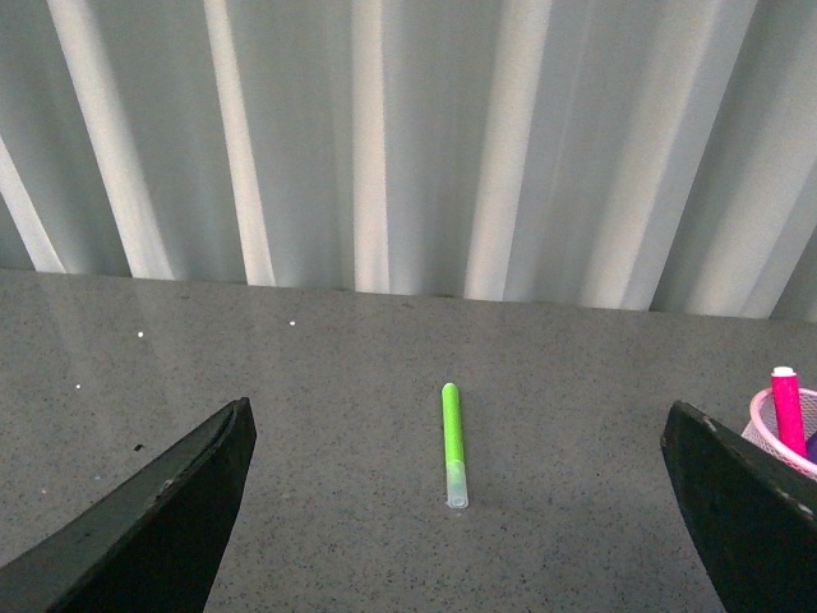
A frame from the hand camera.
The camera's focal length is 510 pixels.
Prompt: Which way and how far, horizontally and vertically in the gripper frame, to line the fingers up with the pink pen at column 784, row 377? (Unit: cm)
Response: 26.6 centimeters right; 15.5 centimeters down

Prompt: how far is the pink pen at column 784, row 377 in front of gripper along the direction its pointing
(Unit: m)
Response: 0.218 meters

